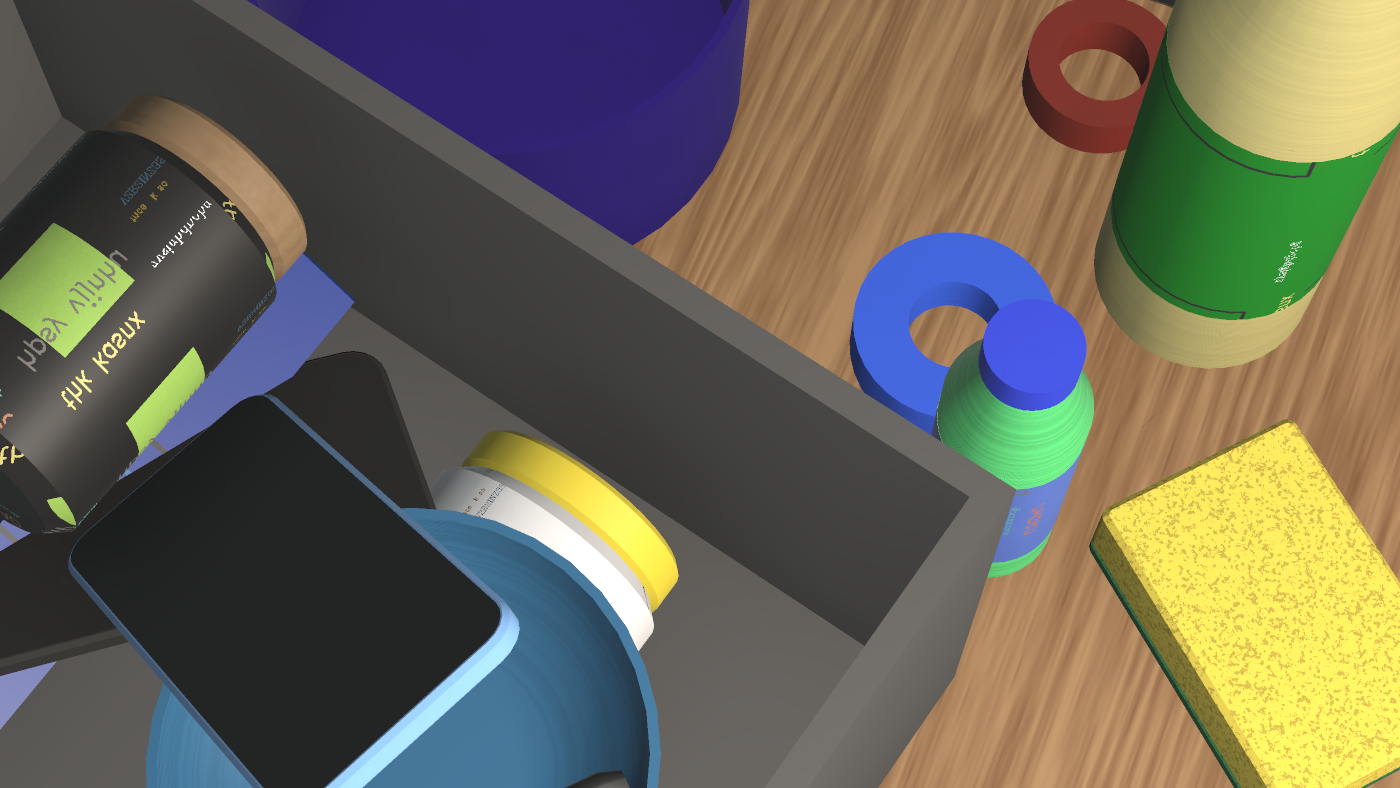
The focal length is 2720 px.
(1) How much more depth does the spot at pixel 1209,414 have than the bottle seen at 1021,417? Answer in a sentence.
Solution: The camera's distance to the spot at pixel 1209,414 is greater than its distance to the bottle seen at 1021,417 by 0.129 meters.
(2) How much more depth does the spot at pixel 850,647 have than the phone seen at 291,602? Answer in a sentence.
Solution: The camera's distance to the spot at pixel 850,647 is greater than its distance to the phone seen at 291,602 by 0.161 meters.
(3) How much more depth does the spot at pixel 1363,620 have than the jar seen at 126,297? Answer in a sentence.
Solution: The camera's distance to the spot at pixel 1363,620 is greater than its distance to the jar seen at 126,297 by 0.114 meters.
